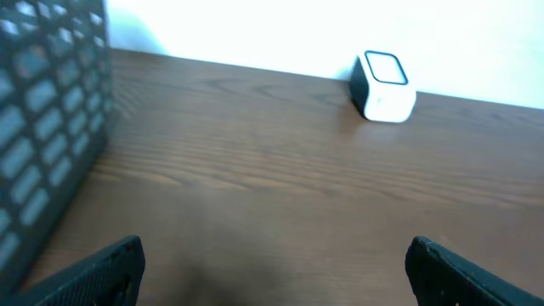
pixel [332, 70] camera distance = 58.8 cm
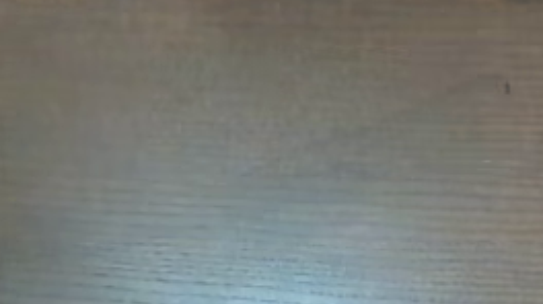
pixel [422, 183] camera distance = 28.1 cm
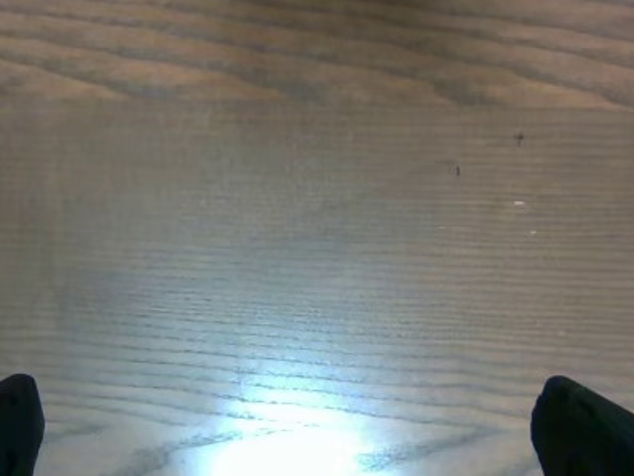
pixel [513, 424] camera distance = 30.1 cm
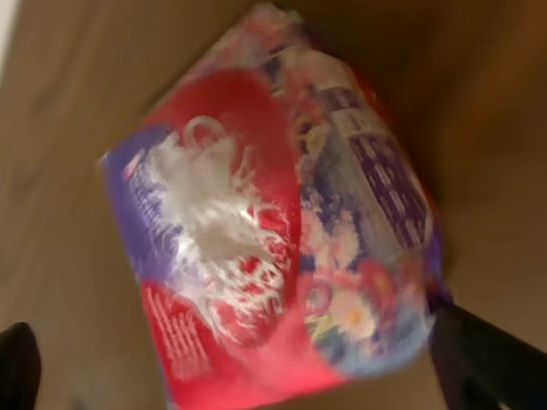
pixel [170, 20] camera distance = 24.2 cm
